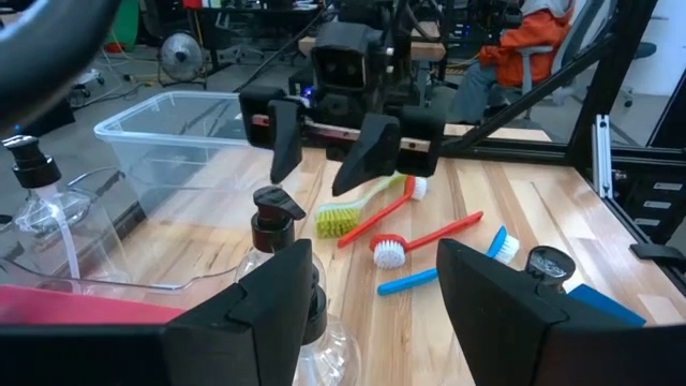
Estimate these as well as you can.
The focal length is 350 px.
Input: A caption banner slides in from one edge of the photo. From which edge, bottom or top, must it come to cover the yellow-green brush seen at <337, 218> before the blue sponge seen at <592, 294>?
1: bottom
2: top
Output: 2: top
Input: Reading the image from left to right, which do you come to first, the yellow-green brush seen at <337, 218> or the blue sponge seen at <592, 294>?
1: the blue sponge
2: the yellow-green brush
Output: 2: the yellow-green brush
Input: Were the blue sponge seen at <592, 294> dragged directly away from the gripper, would it drift left or right in this view?
1: left
2: right
Output: 2: right
Input: To get the bottle seen at <65, 232> sliding toward the yellow-green brush seen at <337, 218>, which side of it do I hit, right or left, camera view?
1: left
2: right
Output: 1: left
Input: If the picture loses rows of pixels from its bottom, does the blue sponge seen at <592, 294> outlast the bottle seen at <65, 232>?
1: no
2: yes
Output: 1: no
